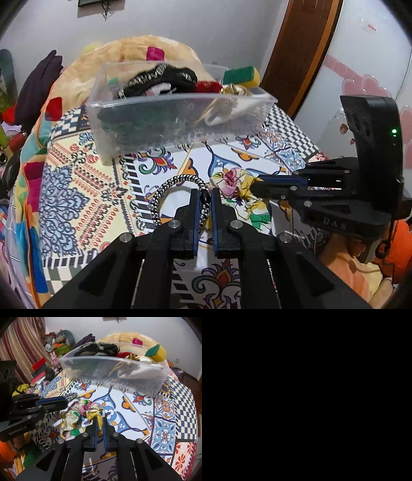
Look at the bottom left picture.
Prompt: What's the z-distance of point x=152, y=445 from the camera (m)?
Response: 0.091 metres, roughly.

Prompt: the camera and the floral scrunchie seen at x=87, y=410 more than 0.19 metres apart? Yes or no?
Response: no

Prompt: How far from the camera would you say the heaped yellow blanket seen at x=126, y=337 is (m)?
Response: Approximately 0.455 metres.

